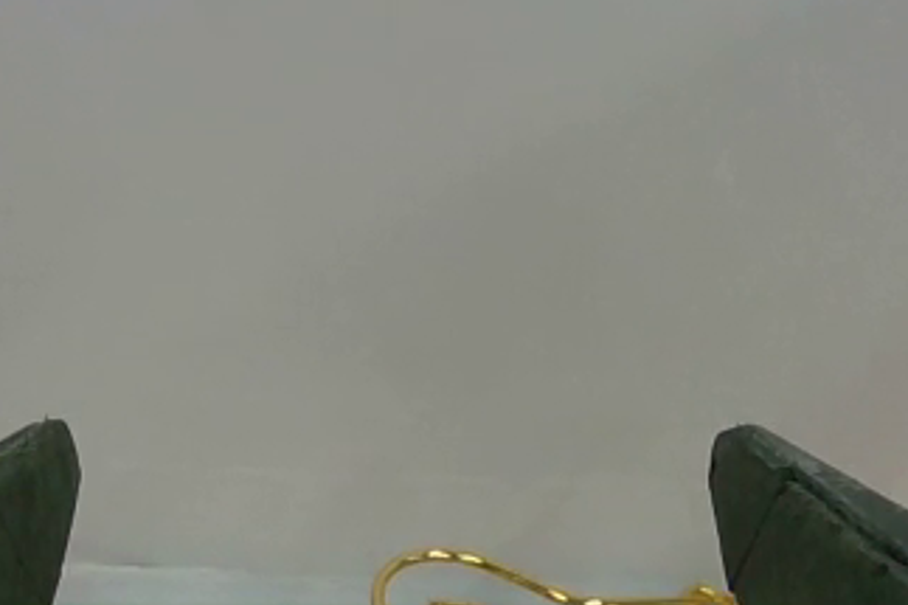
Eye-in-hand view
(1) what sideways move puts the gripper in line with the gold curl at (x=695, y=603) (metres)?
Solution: 0.109 m to the right.
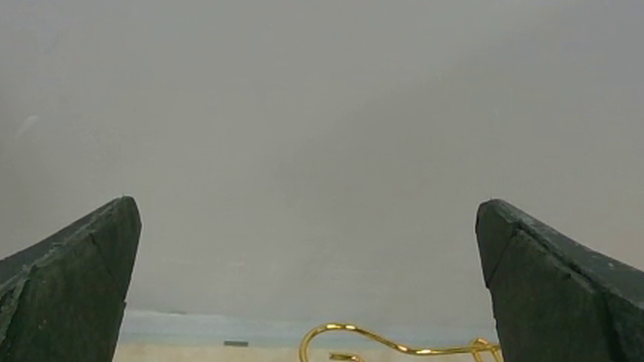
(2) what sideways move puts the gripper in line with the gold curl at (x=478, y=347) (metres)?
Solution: 0.117 m to the right.
